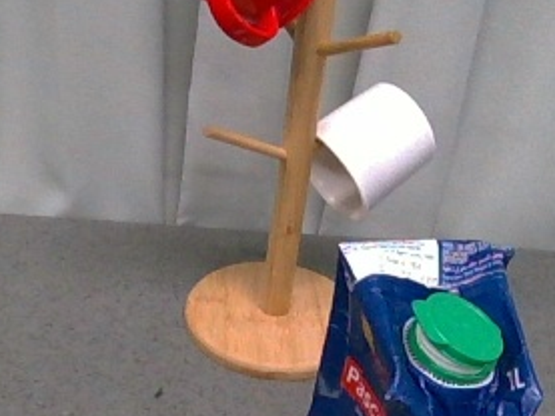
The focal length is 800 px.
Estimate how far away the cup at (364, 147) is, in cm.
52.9
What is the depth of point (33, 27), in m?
0.625
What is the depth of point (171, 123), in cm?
66.5
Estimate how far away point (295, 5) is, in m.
0.424
